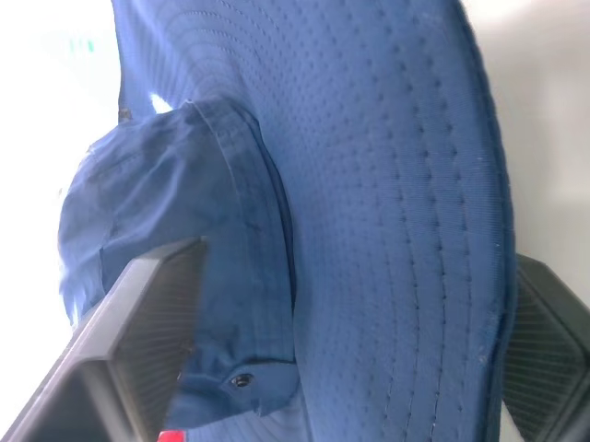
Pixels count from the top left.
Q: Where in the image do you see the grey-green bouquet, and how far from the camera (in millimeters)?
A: Not in this picture
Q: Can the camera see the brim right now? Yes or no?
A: Yes
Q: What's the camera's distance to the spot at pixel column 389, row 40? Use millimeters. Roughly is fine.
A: 63 millimeters
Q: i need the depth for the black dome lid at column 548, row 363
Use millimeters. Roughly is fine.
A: Not in the image
